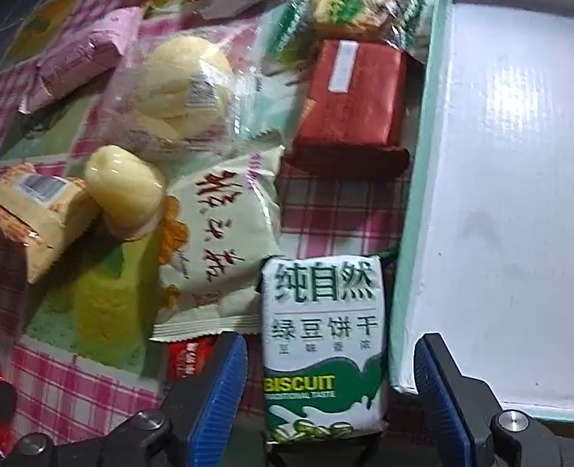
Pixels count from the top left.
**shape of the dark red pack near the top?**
Roughly rectangular, with a flared end

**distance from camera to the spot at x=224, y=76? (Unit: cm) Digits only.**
19.5

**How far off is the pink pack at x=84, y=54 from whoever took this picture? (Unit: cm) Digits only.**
25.1

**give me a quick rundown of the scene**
A bunch of small wrapped snacks is scattered over a patterned cloth, in pink, clear, beige, dark red and green-and-white wrappers. A white tray or bin with a pale green rim takes up the right side. Dark gripper fingers come in from the bottom, on either side of a green-and-white packet.

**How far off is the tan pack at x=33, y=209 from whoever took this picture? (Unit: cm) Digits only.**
19.5

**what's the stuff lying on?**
It's all on a patterned cloth with plaid areas and green and yellow patches.

